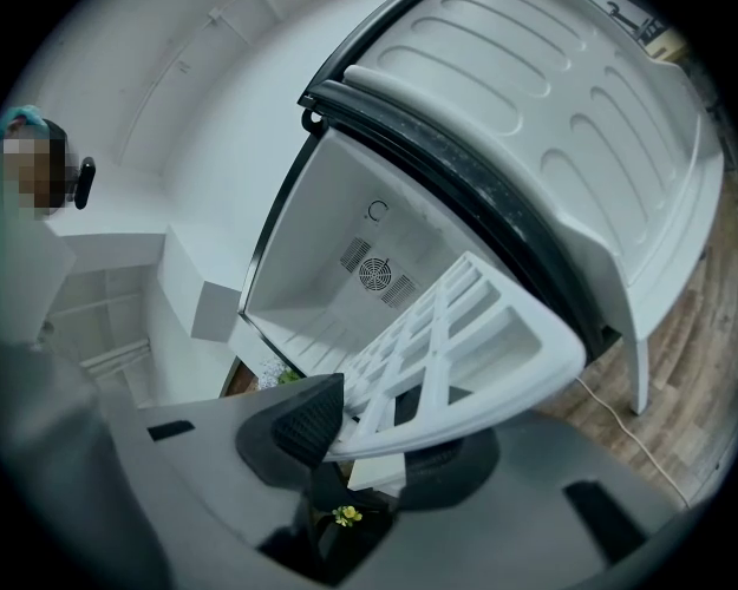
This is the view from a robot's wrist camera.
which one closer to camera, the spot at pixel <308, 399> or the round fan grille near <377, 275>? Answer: the spot at pixel <308, 399>
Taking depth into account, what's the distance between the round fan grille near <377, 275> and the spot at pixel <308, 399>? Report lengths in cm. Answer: roughly 36.8 cm
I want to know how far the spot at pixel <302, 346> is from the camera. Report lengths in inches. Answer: roughly 14.2 in
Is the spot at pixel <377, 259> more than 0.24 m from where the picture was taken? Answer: yes
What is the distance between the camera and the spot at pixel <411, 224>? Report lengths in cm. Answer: roughly 36.6 cm
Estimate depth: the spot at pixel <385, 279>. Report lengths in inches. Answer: roughly 16.7 in
